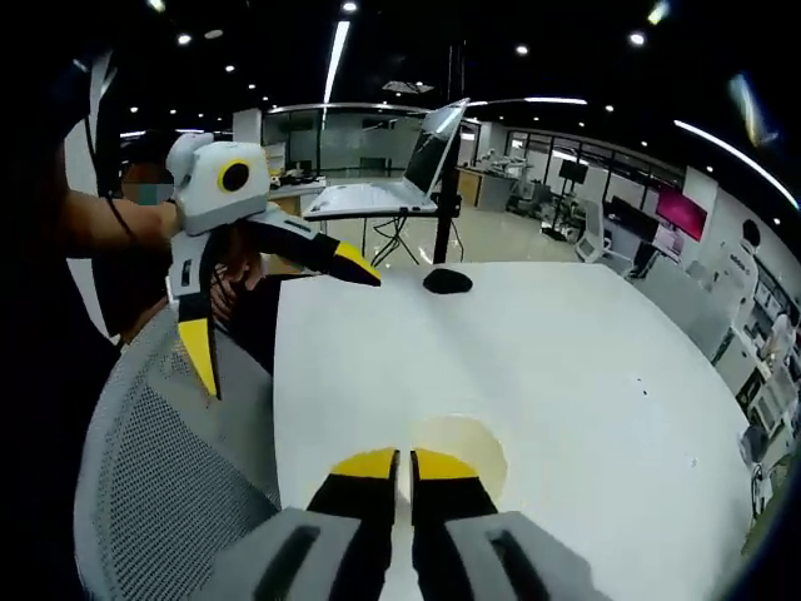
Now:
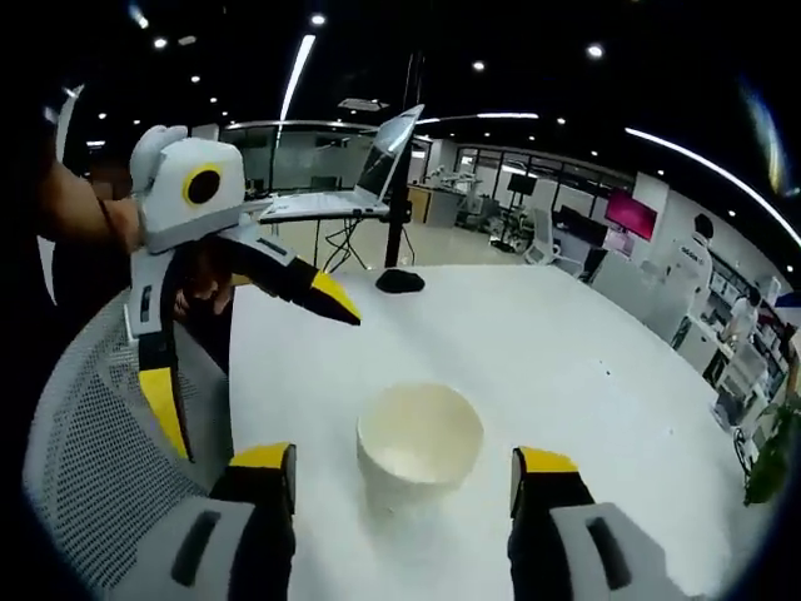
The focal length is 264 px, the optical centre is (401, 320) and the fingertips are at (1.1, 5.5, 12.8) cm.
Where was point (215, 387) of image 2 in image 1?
[261, 390]
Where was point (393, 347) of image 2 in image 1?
[435, 352]
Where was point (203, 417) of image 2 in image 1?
[248, 418]
